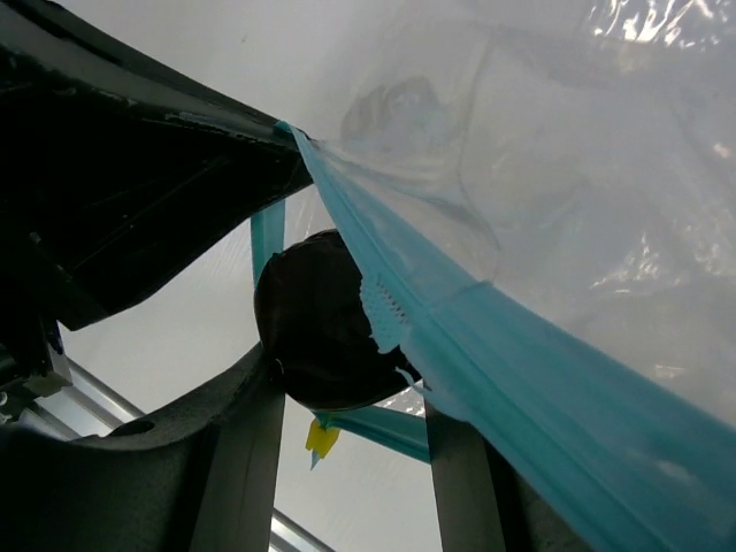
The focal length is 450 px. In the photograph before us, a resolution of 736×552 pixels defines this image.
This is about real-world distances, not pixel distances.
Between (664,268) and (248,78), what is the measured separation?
294mm

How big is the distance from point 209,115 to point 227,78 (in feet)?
0.784

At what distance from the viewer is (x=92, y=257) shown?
0.356ft

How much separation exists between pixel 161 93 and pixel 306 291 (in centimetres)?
5.7

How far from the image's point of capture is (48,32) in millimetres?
86

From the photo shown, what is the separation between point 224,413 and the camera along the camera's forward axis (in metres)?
0.082

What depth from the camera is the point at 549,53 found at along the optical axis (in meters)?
0.277

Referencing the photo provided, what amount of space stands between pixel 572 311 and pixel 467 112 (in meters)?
0.140

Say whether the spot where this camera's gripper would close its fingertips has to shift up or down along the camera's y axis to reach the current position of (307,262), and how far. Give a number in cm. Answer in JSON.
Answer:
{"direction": "up", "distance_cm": 2.5}

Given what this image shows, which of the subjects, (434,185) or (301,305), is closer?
(301,305)

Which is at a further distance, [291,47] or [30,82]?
[291,47]

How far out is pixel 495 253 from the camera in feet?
0.922

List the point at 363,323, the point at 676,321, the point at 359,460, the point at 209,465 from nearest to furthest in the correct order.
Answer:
the point at 209,465 → the point at 363,323 → the point at 676,321 → the point at 359,460

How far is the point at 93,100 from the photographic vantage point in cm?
8.6

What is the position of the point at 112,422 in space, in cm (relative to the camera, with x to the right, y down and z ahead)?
(-19.3, 10.8, 33.6)

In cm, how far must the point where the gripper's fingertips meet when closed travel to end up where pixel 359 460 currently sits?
18.4

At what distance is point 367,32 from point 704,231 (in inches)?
9.52

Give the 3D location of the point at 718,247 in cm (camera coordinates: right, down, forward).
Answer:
(20.2, -1.9, 25.7)

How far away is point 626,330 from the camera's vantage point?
0.867 feet

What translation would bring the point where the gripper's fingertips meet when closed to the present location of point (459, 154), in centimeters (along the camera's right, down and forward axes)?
(6.2, -10.0, 13.7)

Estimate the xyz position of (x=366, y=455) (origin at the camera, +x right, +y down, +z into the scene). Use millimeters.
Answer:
(-1, 118, 301)

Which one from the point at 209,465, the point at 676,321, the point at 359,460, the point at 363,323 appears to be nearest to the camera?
the point at 209,465

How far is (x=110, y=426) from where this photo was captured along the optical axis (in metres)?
0.336

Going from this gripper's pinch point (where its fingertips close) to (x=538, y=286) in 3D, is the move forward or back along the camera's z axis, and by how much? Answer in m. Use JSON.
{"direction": "forward", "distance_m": 0.127}

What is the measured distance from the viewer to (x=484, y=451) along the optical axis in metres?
0.076

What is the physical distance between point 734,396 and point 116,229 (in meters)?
0.315

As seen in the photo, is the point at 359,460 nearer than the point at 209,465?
No
